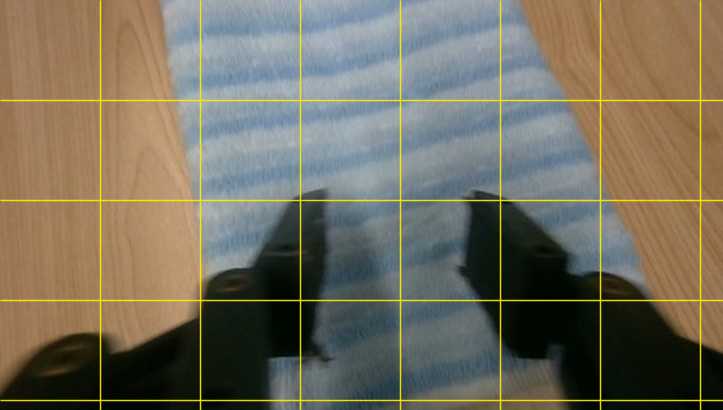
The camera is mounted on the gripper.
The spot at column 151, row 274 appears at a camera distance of 13.5 cm.
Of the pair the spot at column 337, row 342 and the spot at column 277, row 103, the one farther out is the spot at column 277, row 103.
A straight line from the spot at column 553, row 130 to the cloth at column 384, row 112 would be 7.1 cm long.
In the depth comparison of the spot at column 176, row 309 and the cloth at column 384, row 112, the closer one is the spot at column 176, row 309.
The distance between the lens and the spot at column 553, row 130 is 15.5 cm.
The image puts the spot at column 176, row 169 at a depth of 14.5 cm.
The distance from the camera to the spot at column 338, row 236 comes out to 14.0 cm.
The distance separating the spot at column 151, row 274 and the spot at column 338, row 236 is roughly 7.0 cm.
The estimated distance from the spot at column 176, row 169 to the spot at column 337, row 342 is 9.0 cm.
